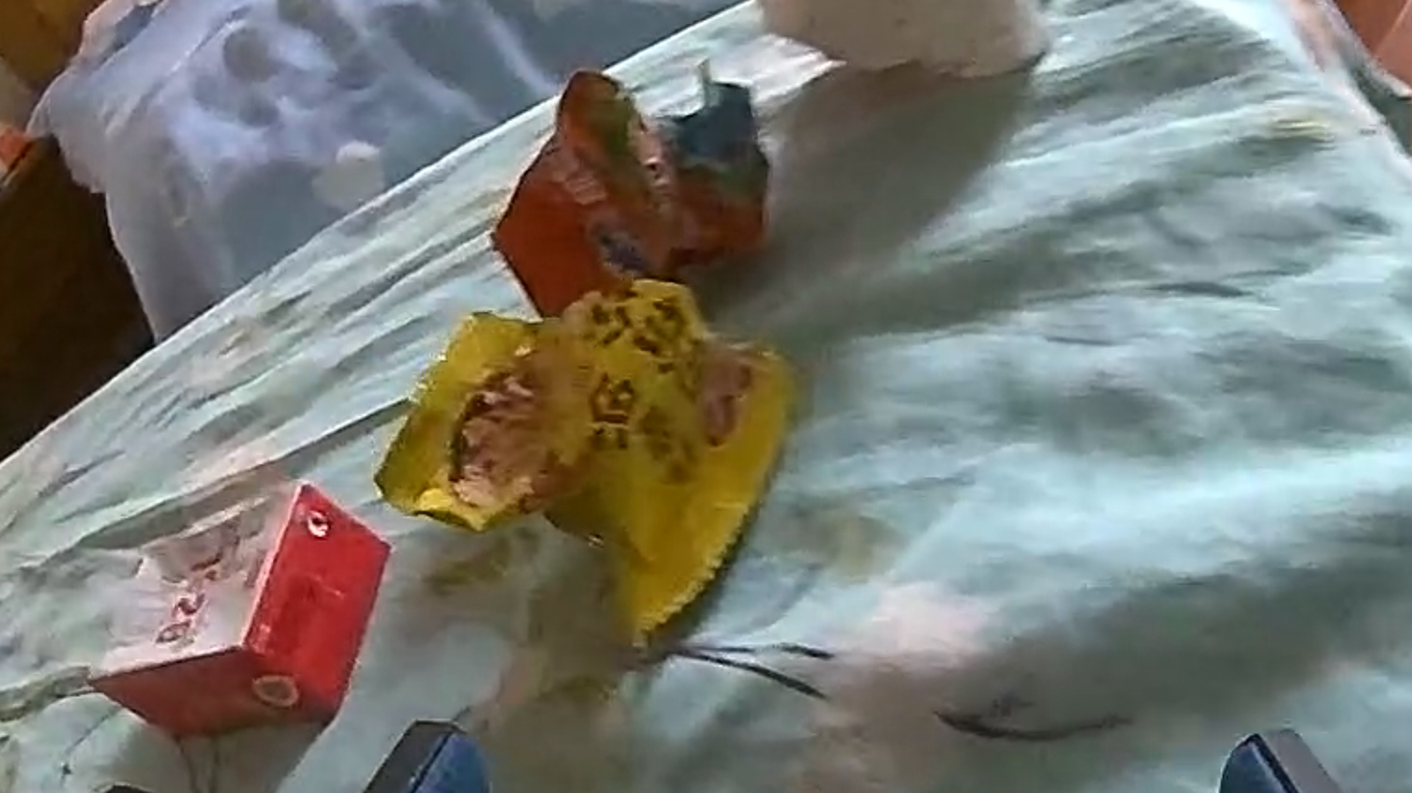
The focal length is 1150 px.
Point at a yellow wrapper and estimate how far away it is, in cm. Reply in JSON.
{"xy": [608, 420], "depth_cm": 19.6}
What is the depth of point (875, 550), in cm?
19.3
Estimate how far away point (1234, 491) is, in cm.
16.3
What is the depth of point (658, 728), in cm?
18.8
